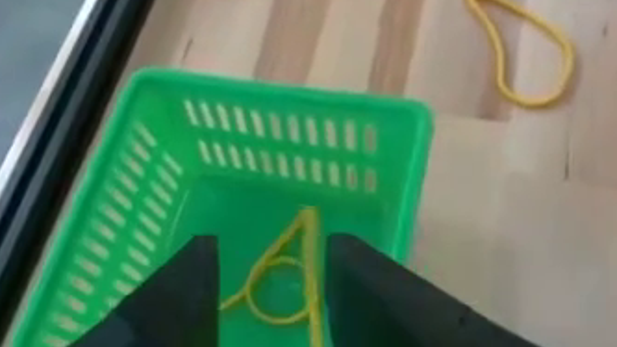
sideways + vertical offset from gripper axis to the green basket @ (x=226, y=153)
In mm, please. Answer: 10 mm left, 26 mm down
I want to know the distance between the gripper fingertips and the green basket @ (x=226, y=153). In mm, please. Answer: 138 mm
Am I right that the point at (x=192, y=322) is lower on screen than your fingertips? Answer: yes
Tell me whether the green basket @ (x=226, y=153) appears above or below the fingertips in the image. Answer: above
